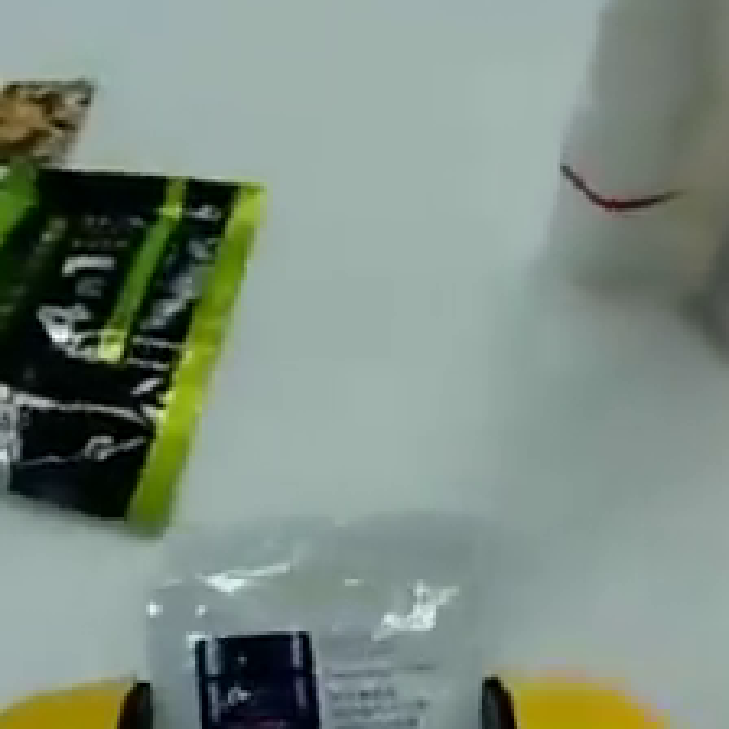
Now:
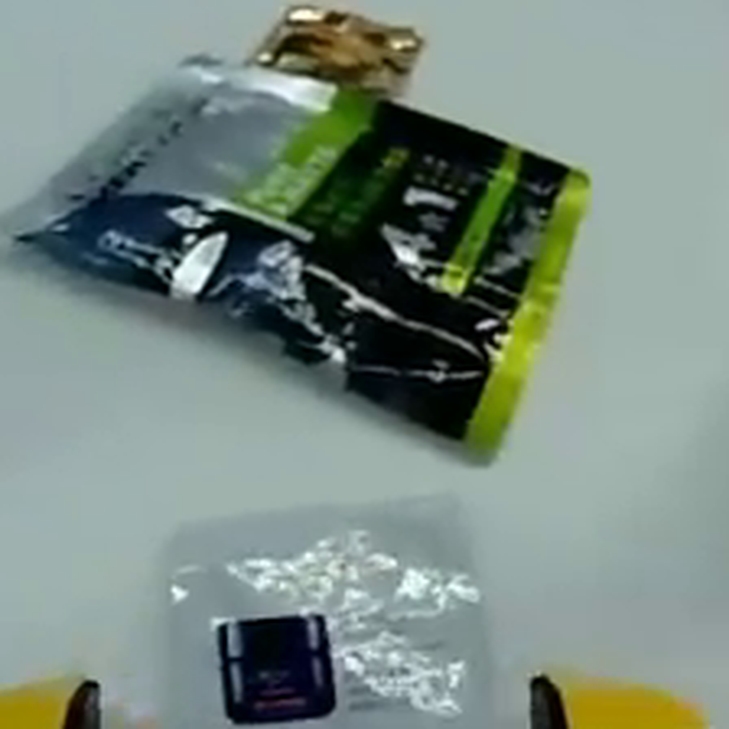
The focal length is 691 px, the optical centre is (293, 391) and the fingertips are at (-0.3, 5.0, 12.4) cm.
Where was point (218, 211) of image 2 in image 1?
out of view
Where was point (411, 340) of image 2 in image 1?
[70, 423]
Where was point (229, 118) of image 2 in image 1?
out of view
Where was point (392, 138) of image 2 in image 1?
[52, 208]
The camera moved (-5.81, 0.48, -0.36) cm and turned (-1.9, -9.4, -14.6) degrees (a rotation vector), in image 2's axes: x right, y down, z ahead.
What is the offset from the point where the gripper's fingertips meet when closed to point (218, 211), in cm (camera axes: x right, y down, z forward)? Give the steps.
Same point in image 1: out of view, so can't triangulate
Depth ≈ 19.8 cm
Right of the camera ≈ -2.2 cm
Down from the camera ≈ -5.3 cm
From the fingertips = (right, down, depth) − fingertips = (-2.2, -5.3, 19.8) − (-0.3, 5.0, 12.4) = (-1.9, -10.3, 7.4) cm
Between the fingers? no
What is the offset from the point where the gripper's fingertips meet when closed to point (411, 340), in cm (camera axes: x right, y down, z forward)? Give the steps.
Same point in image 1: (70, 423)
Lens distortion: small
Corrected for the turn = (70, 423) rotated by (1.9, 9.4, 14.6) degrees = (191, 358)
Parallax in x = 191 − 411 = -220 px
Pixels from centre = 191 − 293 = -102 px
Depth = (focal length × move right − pixels from centre × move ahead) / parallax = (691 × (-5.81) − (-102) × (-0.36)) / (-220) = (-4014.71 − 36.72) / (-220) = -4051.43 / (-220) = 18.4 cm
Right of the camera = (x − centre x) × depth / focal length = (411 − 293) × 18.4 / 691 = 3.1 cm
Down from the camera = (y − centre y) × depth / focal length = (340 − 391) × 18.4 / 691 = -1.4 cm
From the fingertips = (right, down, depth) − fingertips = (3.1, -1.4, 18.4) − (-0.3, 5.0, 12.4) = (3.4, -6.4, 6.0) cm
Between the fingers? no
